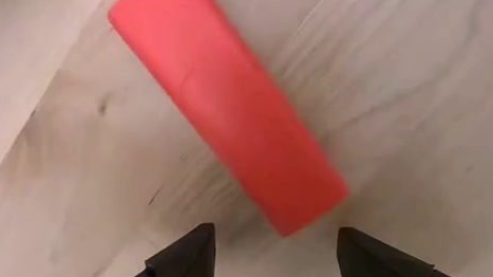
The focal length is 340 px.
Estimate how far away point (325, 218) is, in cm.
11.1
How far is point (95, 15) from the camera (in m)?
0.096
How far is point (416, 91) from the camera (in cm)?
10.1
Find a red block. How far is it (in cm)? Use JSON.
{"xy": [230, 105], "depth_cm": 8.9}
